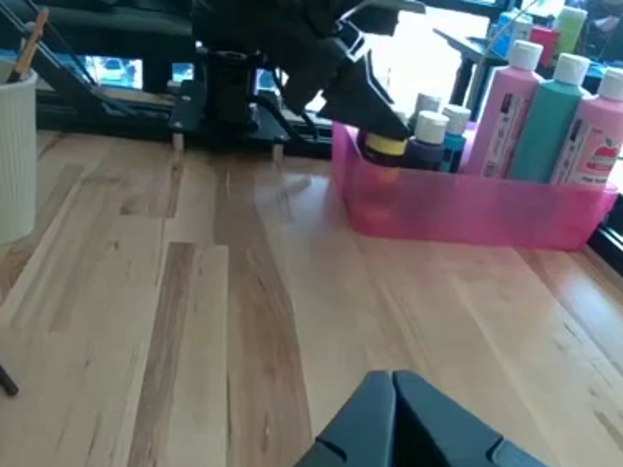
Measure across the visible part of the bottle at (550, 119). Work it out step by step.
True span ≈ 4.0 cm
Endpoints: (528, 110), (568, 126)
Apparent span = √((568 - 528)² + (126 - 110)²) = 43 px
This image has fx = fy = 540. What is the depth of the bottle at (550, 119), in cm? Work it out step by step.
Distance from the camera = focal length × true span / apparent span = 540 × 4.0 / 43 = 50.2 cm
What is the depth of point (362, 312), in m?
0.377
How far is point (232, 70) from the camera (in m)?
0.562
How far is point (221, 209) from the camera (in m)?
0.471
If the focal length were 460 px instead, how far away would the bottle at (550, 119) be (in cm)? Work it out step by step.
Distance from the camera = focal length × true span / apparent span = 460 × 4.0 / 43 = 42.8 cm
